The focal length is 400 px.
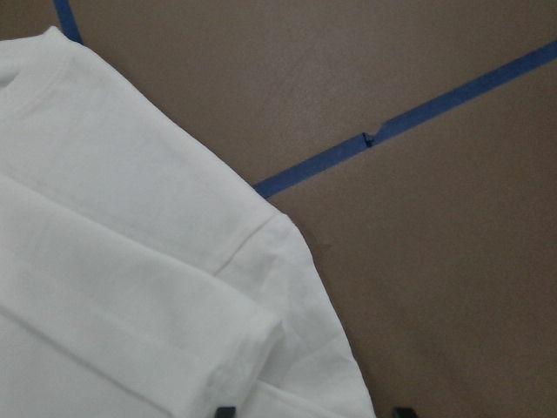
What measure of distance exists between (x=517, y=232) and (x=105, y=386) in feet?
0.645

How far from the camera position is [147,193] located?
0.686 ft

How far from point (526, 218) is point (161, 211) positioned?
17.6 centimetres

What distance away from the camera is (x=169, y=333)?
0.588 ft

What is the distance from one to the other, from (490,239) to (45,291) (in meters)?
0.212

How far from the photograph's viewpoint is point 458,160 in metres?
0.202

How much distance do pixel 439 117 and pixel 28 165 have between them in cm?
22.7

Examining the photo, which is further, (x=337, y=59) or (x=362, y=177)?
(x=337, y=59)

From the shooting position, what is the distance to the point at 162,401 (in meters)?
0.169

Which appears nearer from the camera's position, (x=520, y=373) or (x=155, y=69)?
(x=520, y=373)

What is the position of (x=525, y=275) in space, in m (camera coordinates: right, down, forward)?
(0.108, 0.030, 0.177)

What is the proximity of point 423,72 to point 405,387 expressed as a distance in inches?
6.45

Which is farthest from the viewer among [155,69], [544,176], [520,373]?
[155,69]

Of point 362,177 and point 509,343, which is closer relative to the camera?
point 509,343

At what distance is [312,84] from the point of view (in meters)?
0.230

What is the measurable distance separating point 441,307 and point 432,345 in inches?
0.65

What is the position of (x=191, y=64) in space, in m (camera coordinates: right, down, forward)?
(-0.054, -0.088, 0.246)

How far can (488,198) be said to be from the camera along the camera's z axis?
0.192 m

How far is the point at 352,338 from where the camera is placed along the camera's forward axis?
0.174m

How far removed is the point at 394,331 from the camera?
0.173 m

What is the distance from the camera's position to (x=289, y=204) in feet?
0.654

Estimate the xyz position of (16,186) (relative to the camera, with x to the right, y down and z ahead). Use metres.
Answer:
(-0.144, -0.011, 0.220)

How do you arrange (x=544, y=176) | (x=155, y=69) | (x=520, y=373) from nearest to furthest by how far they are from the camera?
(x=520, y=373)
(x=544, y=176)
(x=155, y=69)
